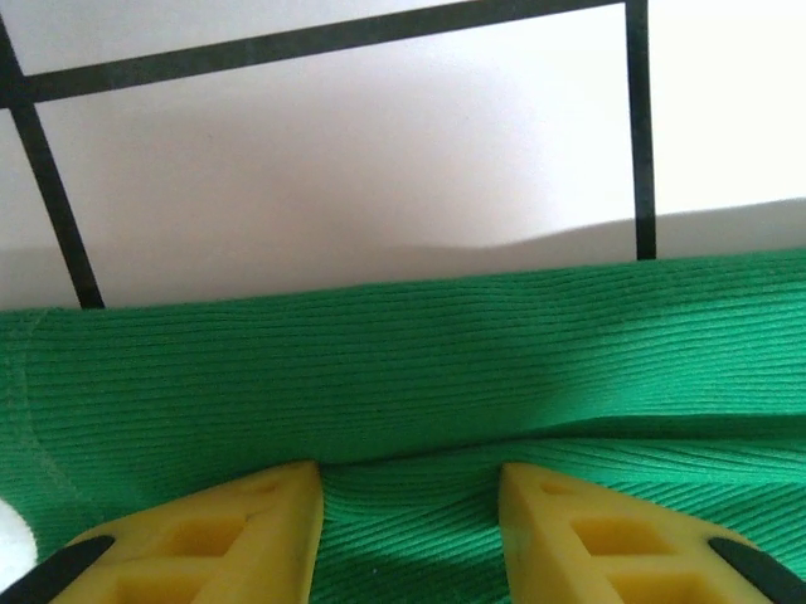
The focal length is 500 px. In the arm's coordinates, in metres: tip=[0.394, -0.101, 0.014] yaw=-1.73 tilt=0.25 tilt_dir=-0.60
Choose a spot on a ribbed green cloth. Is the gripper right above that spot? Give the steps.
Ribbed green cloth: pixel (416, 365)
Going straight down, the gripper lands at: (408, 486)
Error right in the picture ≈ 0.001 m
Error up in the picture ≈ 0.025 m
Picture right, in the arm's axes = (cos(yaw), sin(yaw)) = (cos(-1.73), sin(-1.73)) = (-0.159, -0.987)
Picture up, in the arm's axes = (-sin(yaw), cos(yaw)) = (0.987, -0.159)
Move = error right * picture right + error up * picture up = 0.001 * (-0.159, -0.987) + 0.025 * (0.987, -0.159) = (0.025, -0.005) m
New position = tip + move = (0.394, -0.101) + (0.025, -0.005) = (0.419, -0.106) m
Distance to move = sqrt(0.025^2 + (-0.005)^2) = 0.025 m
Lined up (within 0.02 m)? 0.025 >= 0.02, so no
